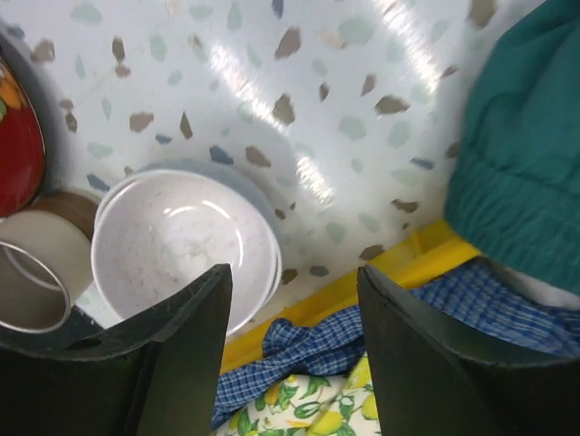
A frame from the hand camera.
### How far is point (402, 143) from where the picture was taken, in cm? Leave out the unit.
26

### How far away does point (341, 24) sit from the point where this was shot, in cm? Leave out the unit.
23

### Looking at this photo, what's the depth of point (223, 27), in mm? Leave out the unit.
234

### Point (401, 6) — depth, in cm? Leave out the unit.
22

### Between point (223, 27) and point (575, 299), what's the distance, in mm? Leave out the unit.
252

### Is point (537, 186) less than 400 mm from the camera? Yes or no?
Yes

